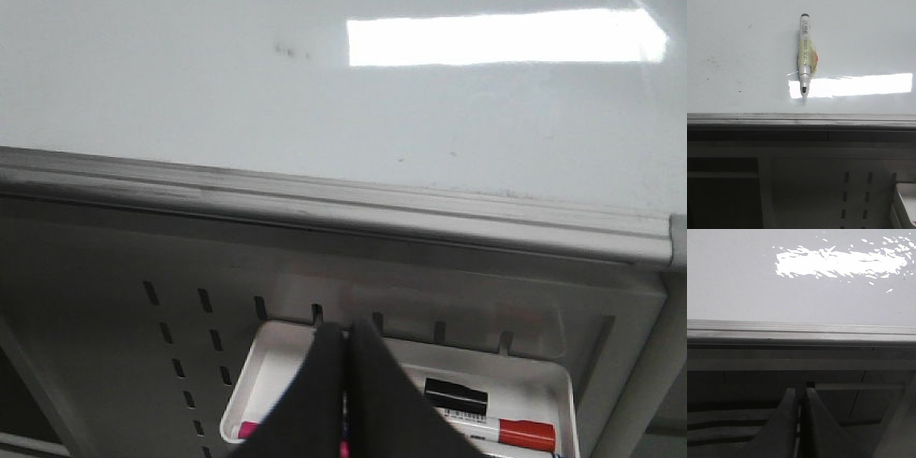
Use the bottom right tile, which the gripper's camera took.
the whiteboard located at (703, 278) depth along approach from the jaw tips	14.6 cm
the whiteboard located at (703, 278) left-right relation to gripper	left
